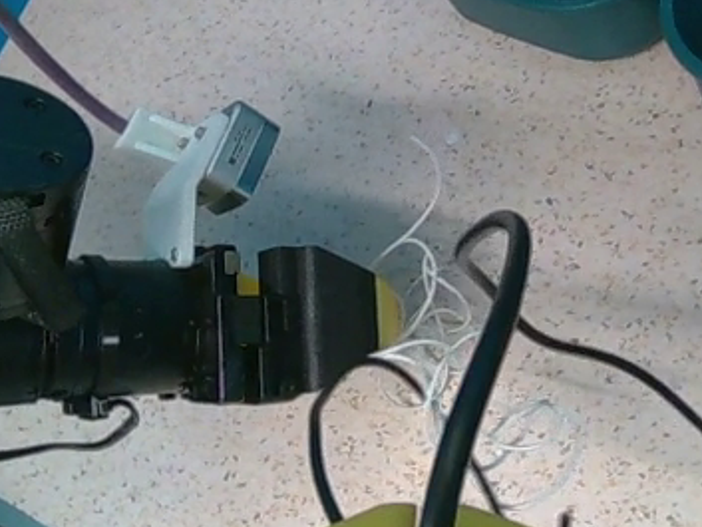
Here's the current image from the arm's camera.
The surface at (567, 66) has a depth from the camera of 409 millimeters.
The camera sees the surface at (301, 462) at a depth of 401 millimeters.
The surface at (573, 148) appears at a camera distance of 390 millimeters.
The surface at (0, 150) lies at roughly 239 millimeters from the camera.
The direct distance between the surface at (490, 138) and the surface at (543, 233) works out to 67 millimeters.
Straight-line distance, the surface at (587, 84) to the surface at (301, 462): 246 millimeters.
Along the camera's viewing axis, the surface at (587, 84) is 399 millimeters out.
